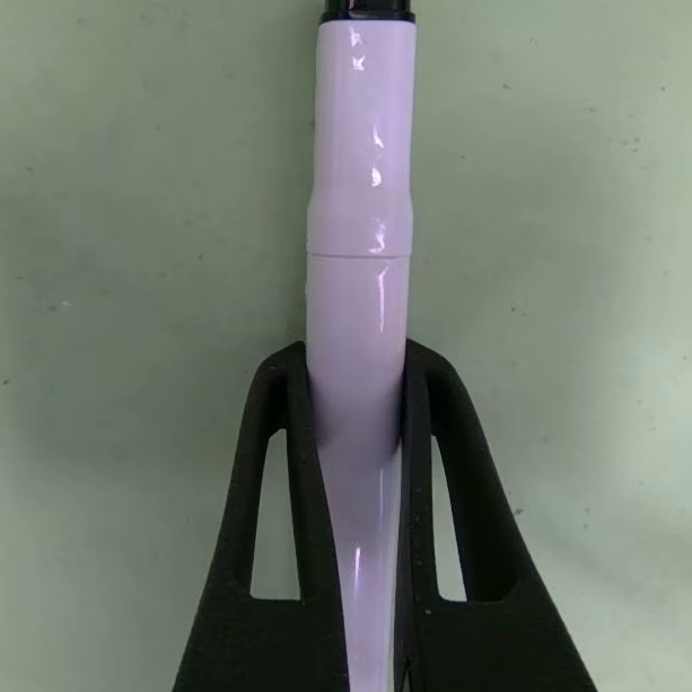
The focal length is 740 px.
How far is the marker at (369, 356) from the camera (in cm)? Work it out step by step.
Real size ≈ 1.9 cm
Opposite edges: (308, 354), (403, 358)
Apparent size = √((403 − 308)² + (358 − 354)²) = 95 px
Distance = focal length × real size ÷ apparent size = 740 × 1.9 ÷ 95 = 14.8 cm
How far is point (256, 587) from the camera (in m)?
0.15
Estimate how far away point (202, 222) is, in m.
0.12
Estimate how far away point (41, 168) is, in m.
0.12
